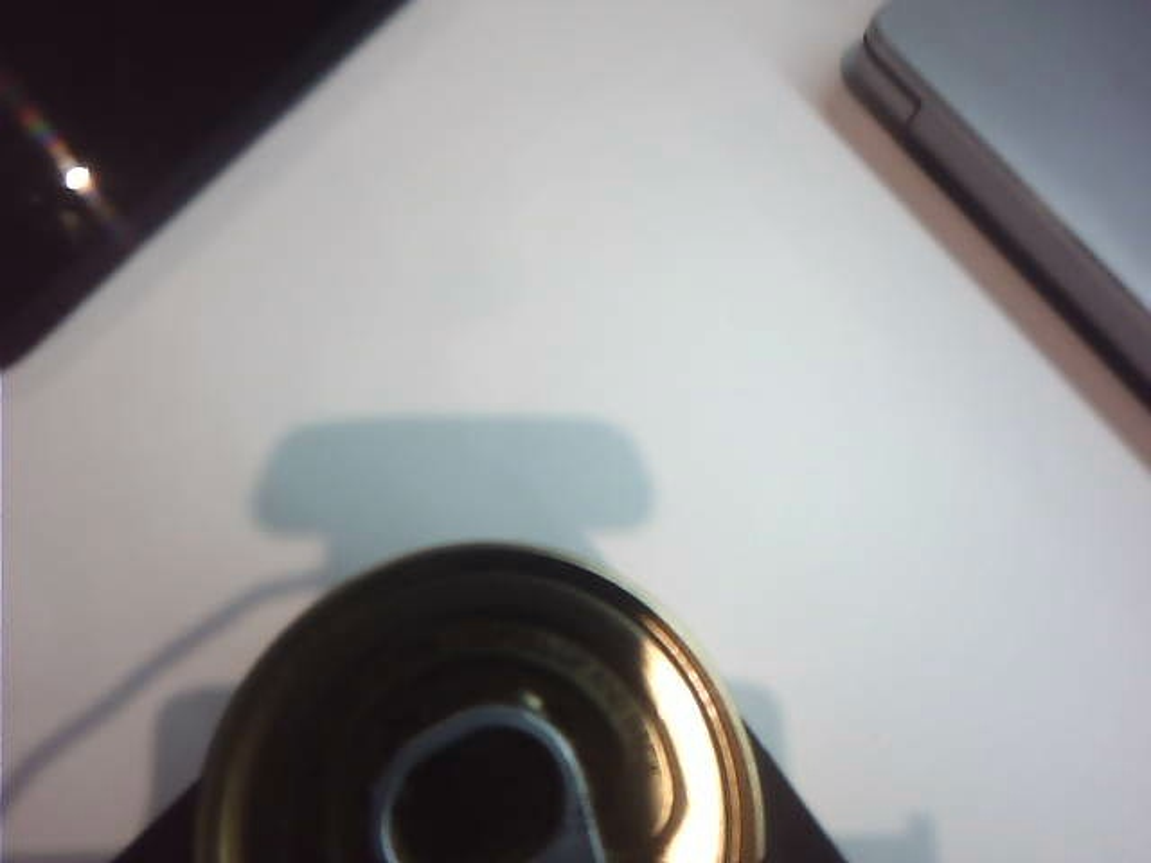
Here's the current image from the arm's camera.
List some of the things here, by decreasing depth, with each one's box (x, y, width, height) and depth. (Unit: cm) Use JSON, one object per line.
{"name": "gray laptop", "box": [845, 0, 306, 396], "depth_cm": 19.9}
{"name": "black tablet", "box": [0, 0, 403, 367], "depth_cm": 19.9}

